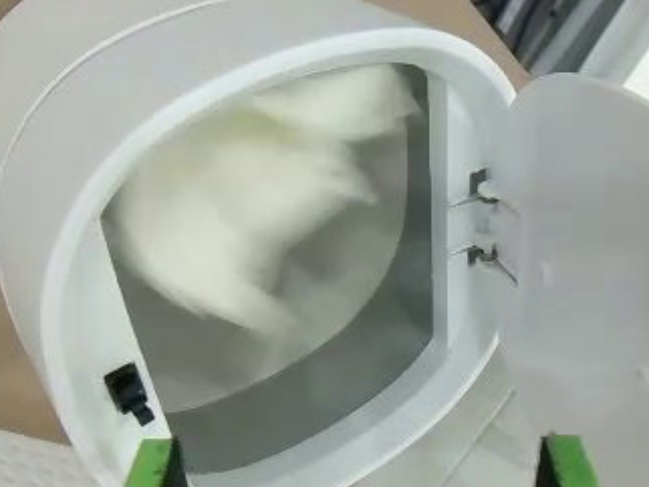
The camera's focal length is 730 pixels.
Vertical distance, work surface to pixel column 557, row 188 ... 16.0cm
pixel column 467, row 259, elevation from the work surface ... 12.9cm
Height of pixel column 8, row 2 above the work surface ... 0.0cm
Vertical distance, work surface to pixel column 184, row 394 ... 8.5cm
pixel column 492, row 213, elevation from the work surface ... 13.5cm
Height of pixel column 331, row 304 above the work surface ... 8.3cm
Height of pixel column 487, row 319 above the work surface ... 13.5cm
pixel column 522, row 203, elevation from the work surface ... 14.7cm
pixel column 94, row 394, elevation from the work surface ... 13.4cm
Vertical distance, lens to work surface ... 25.2cm
